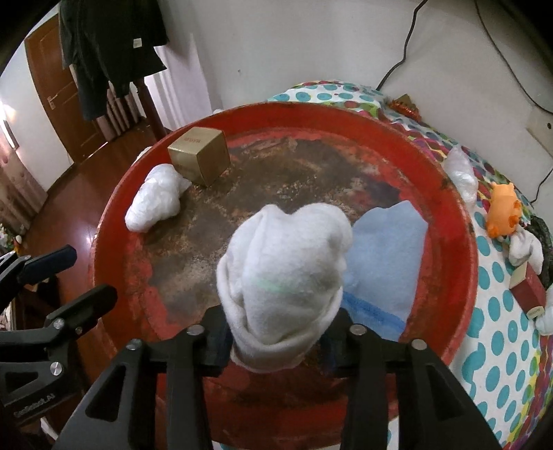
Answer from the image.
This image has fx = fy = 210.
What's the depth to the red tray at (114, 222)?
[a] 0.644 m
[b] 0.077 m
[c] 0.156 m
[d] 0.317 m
[c]

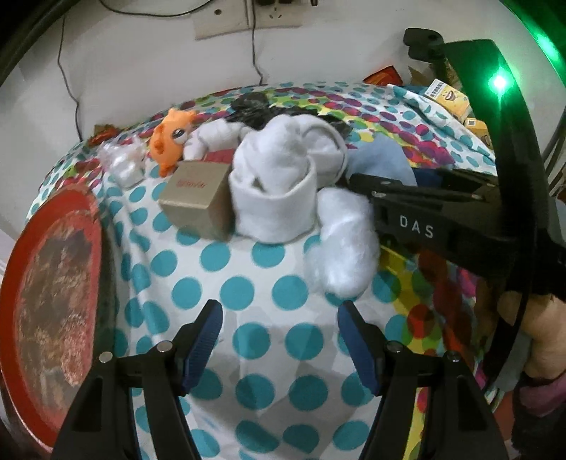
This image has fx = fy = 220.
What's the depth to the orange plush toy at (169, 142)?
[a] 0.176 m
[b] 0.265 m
[a]

